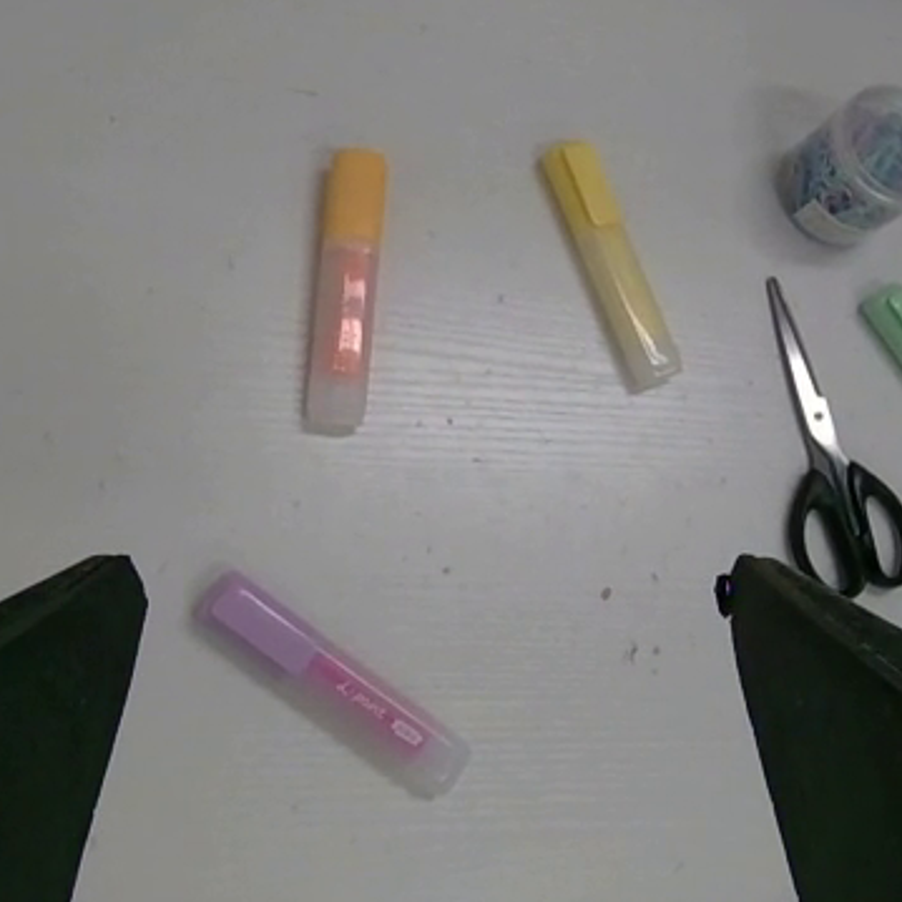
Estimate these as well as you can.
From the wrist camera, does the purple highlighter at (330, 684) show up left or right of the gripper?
left
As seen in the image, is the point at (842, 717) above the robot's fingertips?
no
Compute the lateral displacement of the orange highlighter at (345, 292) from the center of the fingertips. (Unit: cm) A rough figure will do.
left by 4
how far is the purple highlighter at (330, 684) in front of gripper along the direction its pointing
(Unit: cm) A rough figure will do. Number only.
9
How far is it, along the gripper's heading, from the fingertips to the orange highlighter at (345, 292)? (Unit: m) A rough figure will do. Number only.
0.22
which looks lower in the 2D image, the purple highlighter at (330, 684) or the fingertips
the purple highlighter at (330, 684)
